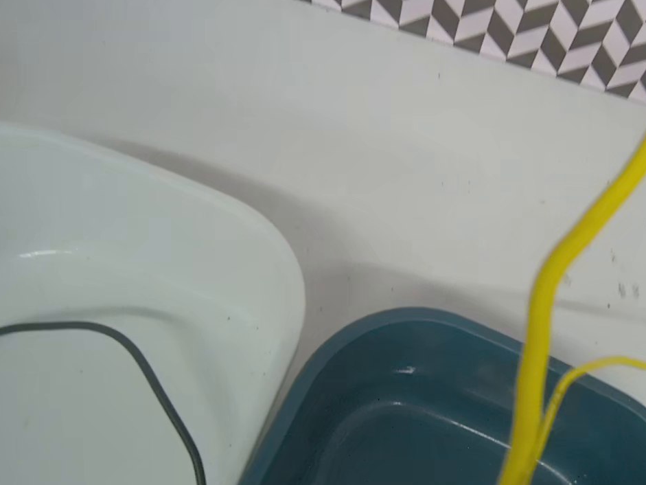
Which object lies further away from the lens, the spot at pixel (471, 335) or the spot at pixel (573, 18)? the spot at pixel (573, 18)
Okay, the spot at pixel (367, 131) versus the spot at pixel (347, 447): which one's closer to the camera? the spot at pixel (347, 447)
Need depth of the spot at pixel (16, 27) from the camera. around 39.9 centimetres
